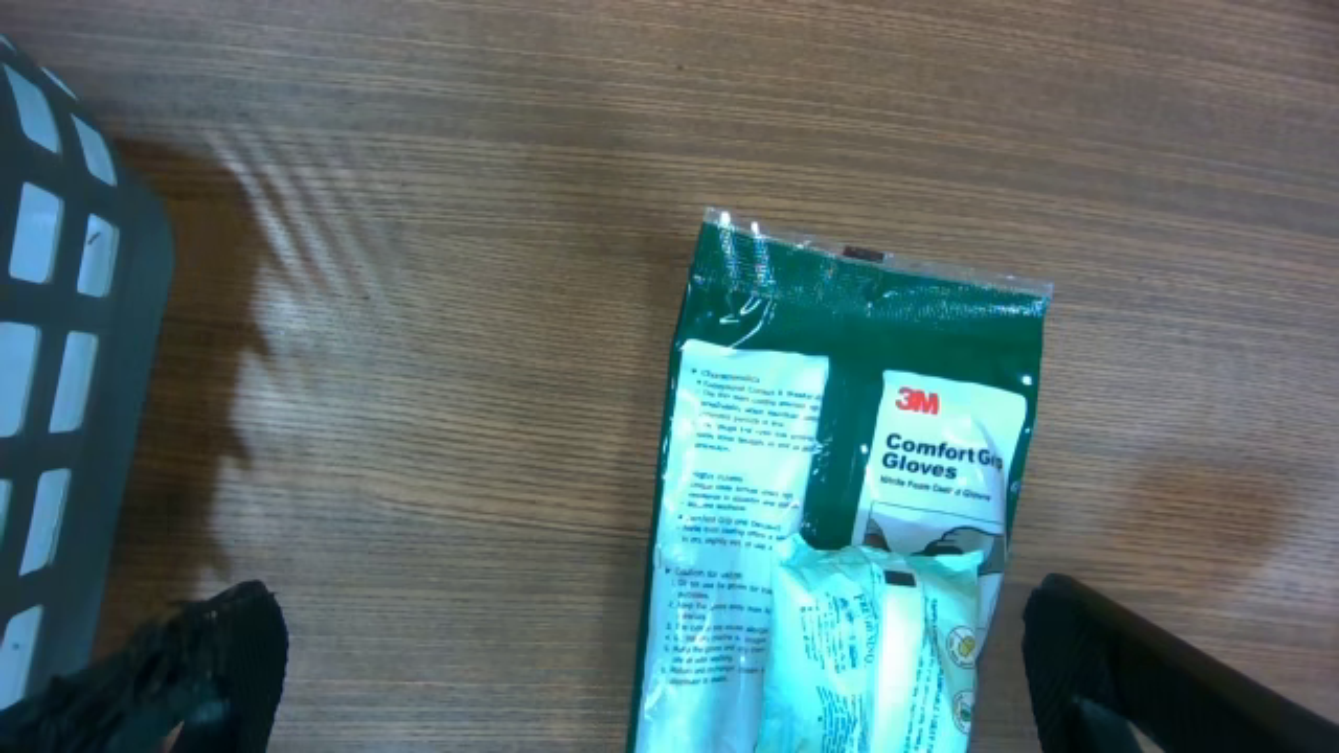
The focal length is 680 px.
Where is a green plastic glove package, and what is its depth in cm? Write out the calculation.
Location: (858, 354)
Edge pixels: (659, 477), (1007, 548)
Apparent span = sqrt((1007 - 659)^2 + (548 - 477)^2) = 355 px
Actual span: about 12.8 cm
Depth = focal length * actual span / apparent span = 680 * 12.8 / 355 = 24.5 cm
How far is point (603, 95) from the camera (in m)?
0.249
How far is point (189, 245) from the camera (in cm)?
22.9
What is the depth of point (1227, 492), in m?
0.271
